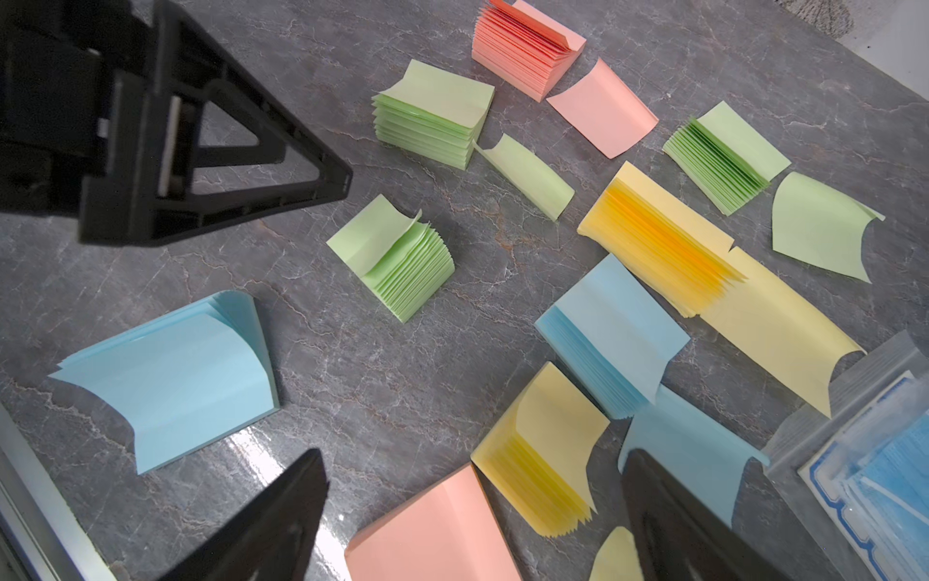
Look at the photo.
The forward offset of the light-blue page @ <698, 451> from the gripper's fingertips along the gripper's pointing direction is 0.088 m.
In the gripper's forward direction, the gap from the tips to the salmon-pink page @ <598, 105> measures 0.280 m.
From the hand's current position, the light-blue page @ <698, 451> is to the right.
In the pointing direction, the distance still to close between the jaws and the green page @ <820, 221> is 0.212 m.
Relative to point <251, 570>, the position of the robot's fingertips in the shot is higher.
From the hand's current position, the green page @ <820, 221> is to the right.
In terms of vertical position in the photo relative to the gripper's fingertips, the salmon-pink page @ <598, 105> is further up.
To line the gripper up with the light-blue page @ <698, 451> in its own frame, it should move 0.150 m right and 0.105 m down.
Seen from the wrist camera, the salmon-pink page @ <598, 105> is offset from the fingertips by 0.114 m right.
